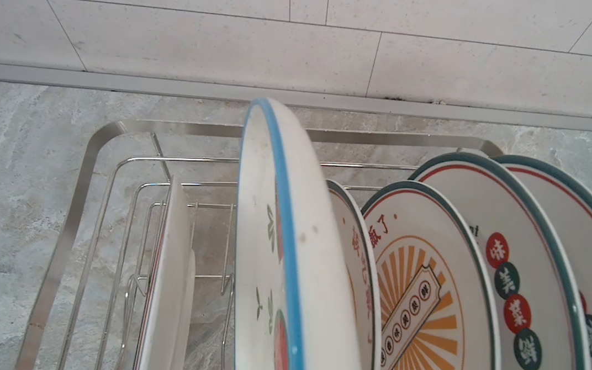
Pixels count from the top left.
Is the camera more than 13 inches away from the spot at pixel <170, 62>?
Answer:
yes
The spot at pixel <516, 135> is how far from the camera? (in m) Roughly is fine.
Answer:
0.42 metres
